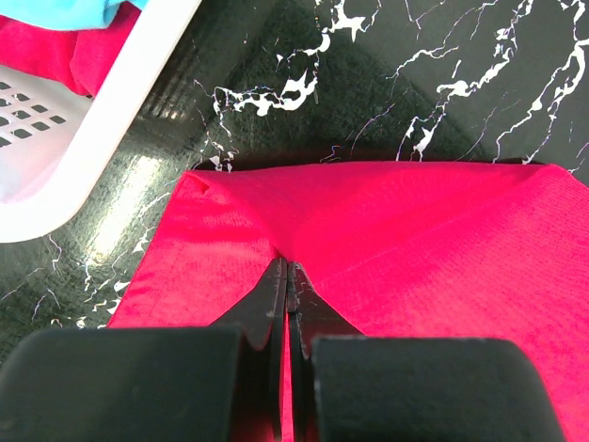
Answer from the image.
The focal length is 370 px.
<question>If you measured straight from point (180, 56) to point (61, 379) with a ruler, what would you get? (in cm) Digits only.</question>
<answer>22.3</answer>
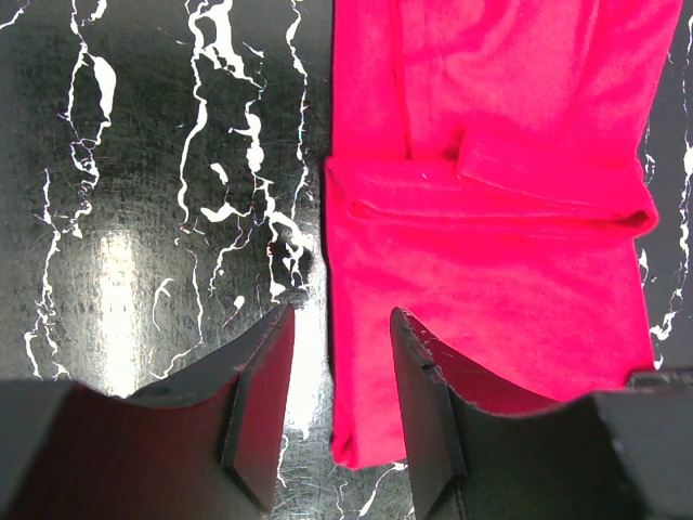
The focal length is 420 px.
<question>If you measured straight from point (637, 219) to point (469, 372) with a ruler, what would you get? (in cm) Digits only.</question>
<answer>19.9</answer>
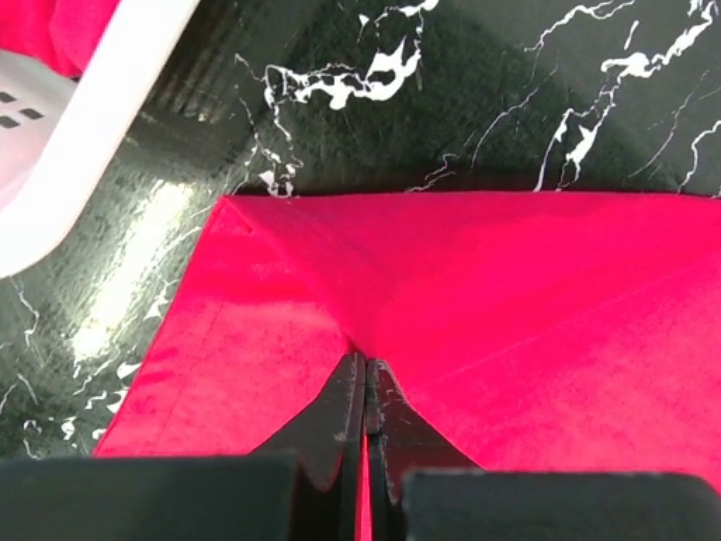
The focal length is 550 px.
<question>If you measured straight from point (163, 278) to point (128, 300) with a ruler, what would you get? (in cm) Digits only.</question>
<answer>2.0</answer>
